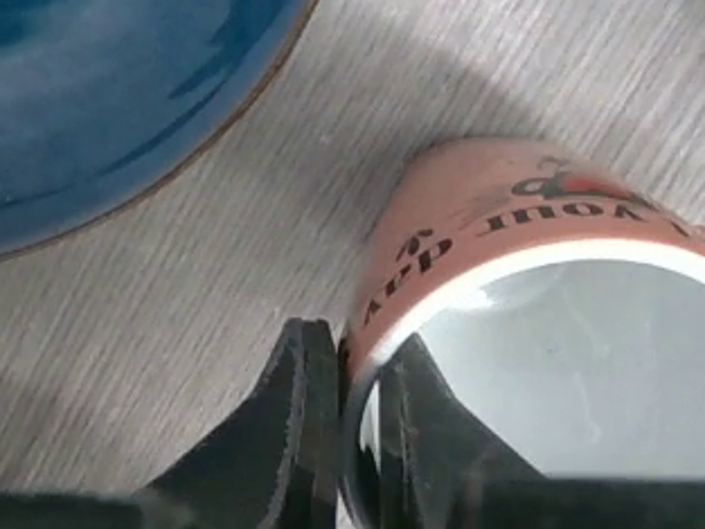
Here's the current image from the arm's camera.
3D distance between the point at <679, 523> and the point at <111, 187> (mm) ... 145
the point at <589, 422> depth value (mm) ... 167
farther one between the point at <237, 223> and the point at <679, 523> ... point at <237, 223>
